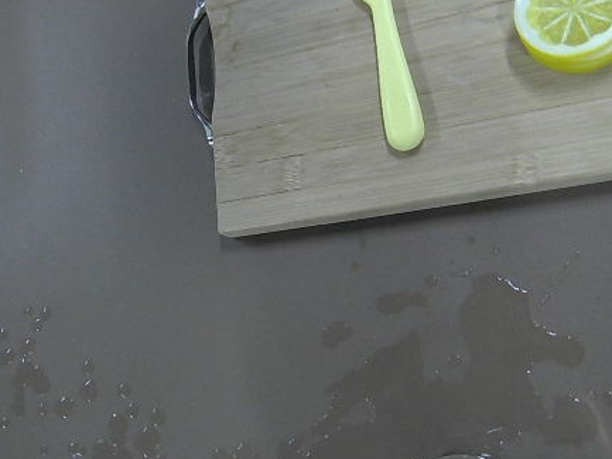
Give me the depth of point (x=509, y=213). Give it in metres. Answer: It's roughly 0.385 m from the lens.
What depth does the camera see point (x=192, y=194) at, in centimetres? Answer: Approximately 45.0 cm.
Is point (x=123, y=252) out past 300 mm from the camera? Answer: Yes.
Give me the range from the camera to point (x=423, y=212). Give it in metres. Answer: The depth is 0.402 m.
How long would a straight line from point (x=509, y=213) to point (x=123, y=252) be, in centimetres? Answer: It comes to 26.0 cm.
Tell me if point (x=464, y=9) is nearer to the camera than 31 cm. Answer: No.
